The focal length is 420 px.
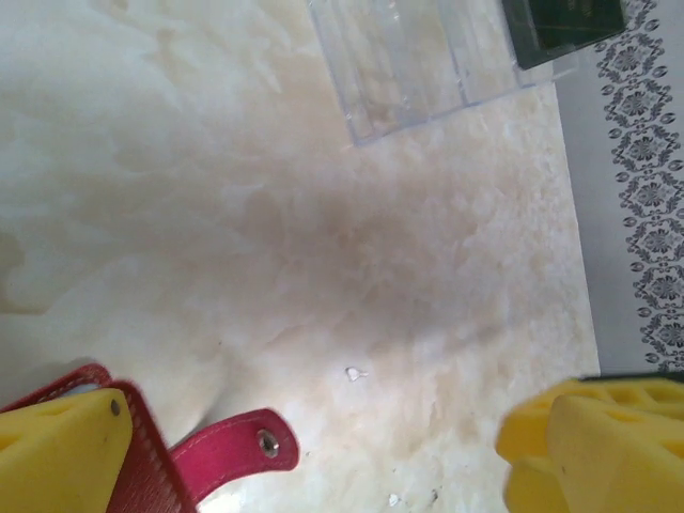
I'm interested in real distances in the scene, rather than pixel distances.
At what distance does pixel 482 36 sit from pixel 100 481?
266 millimetres

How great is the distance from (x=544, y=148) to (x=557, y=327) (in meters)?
0.20

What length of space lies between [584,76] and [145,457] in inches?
26.49

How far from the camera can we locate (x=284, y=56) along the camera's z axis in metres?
0.20

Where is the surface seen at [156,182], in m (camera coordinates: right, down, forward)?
(-0.064, -0.028, 0.151)

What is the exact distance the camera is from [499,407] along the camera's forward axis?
12.40 inches

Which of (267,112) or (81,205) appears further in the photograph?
(267,112)

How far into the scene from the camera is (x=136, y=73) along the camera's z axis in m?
0.15

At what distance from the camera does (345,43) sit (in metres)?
0.23

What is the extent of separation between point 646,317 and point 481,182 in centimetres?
36.7

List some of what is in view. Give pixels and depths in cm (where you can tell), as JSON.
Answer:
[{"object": "card holder", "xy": [150, 481], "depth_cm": 12.6}, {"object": "credit cards", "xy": [561, 27], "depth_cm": 22.2}, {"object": "clear slotted stand", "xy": [417, 64]}]

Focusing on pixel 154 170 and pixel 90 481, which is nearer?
pixel 90 481

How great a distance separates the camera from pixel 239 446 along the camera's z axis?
15.1 centimetres

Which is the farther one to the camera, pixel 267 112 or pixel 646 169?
pixel 646 169

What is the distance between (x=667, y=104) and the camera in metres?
0.51

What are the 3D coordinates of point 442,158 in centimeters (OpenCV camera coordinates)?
(7.7, -7.2, 29.9)

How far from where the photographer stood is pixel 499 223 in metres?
0.36

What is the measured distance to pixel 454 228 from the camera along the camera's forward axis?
30.0 centimetres
